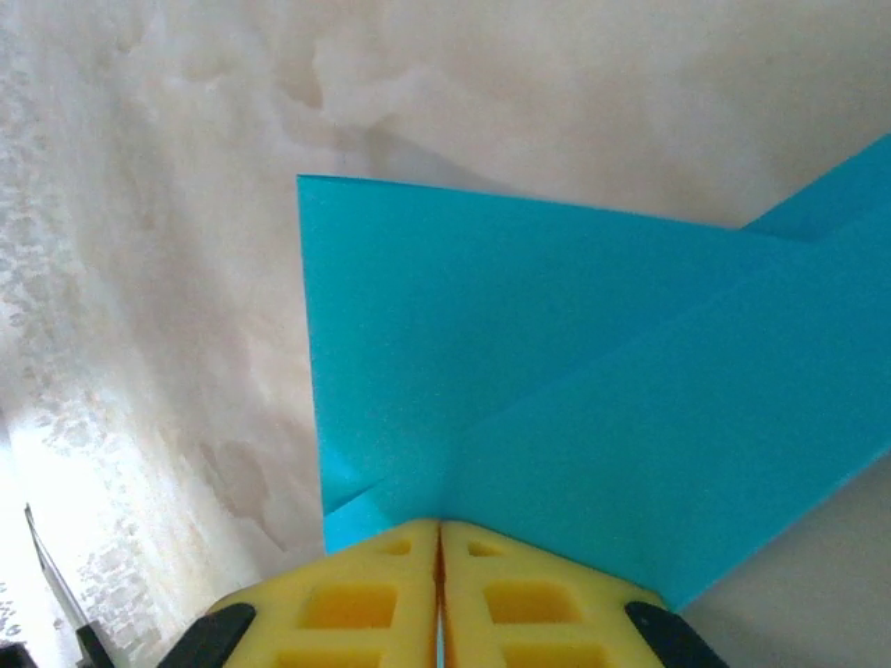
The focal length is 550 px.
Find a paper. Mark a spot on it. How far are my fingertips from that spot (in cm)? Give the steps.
Where the fingertips would meet: at (449, 546), depth: about 9.3 cm
Paper: at (629, 393), depth: about 6.4 cm
Forward = object depth - fingertip depth = 6.4 - 9.3 = -2.9 cm
Right of the fingertips: about 2.1 cm
Down from the fingertips: about -2.9 cm
Straight-line distance = sqrt(forward^2 + right^2 + down^2) = sqrt((-2.9)^2 + 2.1^2 + (-2.9)^2) = 4.6 cm
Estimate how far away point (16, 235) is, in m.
0.282
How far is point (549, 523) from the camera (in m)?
0.076
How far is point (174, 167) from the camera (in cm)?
13.2
